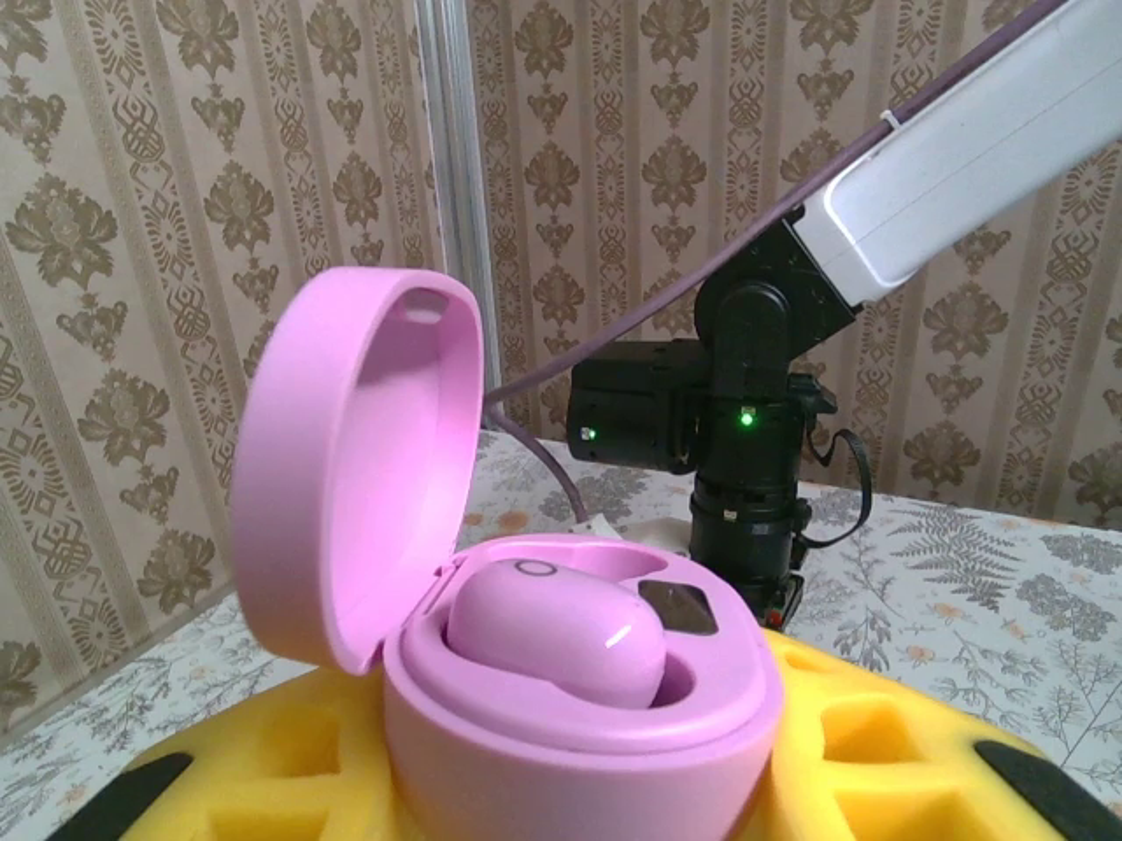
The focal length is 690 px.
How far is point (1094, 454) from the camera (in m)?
0.614
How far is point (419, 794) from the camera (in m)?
0.065
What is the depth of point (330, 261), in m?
0.666
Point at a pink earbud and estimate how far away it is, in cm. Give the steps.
Position in the image: (570, 629)
Endpoints: (458, 592), (662, 662)
Apparent size = √((662 - 458)² + (662 - 592)²) = 216 px
Physical size ≈ 2.3 cm
Distance = focal length · physical size / apparent size = 690 · 2.3 / 216 = 7.3 cm
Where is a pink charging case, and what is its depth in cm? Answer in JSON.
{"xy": [360, 424], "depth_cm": 8.4}
